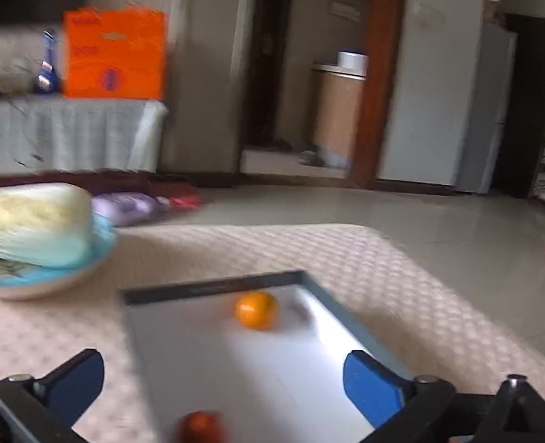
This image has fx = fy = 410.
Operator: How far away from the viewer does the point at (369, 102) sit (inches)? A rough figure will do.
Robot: roughly 103 inches
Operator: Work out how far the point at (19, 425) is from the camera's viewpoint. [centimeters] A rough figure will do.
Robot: roughly 6 centimeters
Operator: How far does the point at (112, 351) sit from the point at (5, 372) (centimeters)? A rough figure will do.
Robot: roughly 9 centimeters
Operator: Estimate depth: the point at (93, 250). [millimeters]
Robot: roughly 382 millimeters
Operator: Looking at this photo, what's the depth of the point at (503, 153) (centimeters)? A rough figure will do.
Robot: roughly 346 centimeters
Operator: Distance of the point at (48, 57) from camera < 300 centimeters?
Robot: yes
